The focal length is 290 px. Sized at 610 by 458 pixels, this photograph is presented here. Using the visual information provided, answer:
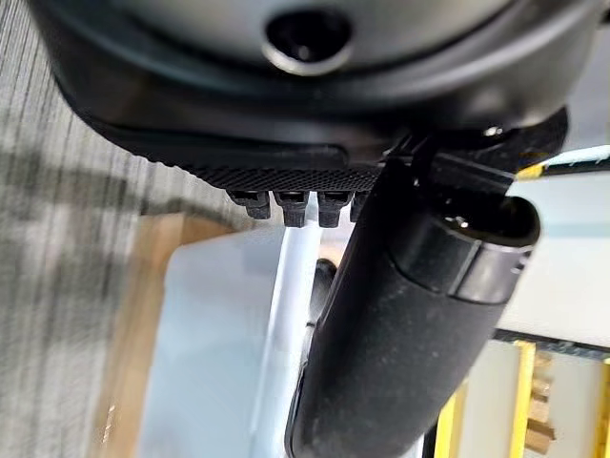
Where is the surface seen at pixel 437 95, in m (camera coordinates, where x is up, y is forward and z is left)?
(0.026, 0.053, -0.022)

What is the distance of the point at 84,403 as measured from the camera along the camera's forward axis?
48.9 centimetres

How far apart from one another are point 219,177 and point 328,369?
2.71 inches

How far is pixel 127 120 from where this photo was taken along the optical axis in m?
0.060

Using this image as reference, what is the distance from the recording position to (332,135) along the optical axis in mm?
62

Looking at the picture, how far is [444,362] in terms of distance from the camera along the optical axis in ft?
0.229

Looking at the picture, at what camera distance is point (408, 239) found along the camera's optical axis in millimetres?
61

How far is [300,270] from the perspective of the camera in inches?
10.30

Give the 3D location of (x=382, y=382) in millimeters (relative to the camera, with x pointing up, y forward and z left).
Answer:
(-36, 75, -16)

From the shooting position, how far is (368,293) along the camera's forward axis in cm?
6.9

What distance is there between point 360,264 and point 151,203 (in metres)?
0.595

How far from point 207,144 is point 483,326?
2.94 inches

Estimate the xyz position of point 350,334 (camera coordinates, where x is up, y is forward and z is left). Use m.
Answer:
(-0.024, 0.075, -0.008)

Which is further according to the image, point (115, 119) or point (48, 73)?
point (48, 73)

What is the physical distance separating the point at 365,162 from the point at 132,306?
605 millimetres

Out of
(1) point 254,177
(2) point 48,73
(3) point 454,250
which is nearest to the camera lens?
(3) point 454,250

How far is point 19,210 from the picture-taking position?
0.420 m

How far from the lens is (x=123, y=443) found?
47.9cm

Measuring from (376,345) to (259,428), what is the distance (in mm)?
228

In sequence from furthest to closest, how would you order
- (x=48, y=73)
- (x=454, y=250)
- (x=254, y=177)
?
(x=48, y=73) > (x=254, y=177) > (x=454, y=250)

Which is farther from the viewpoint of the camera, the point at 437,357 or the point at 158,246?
the point at 158,246

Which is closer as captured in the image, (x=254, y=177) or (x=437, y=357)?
(x=437, y=357)

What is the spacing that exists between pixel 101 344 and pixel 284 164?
1.987 ft
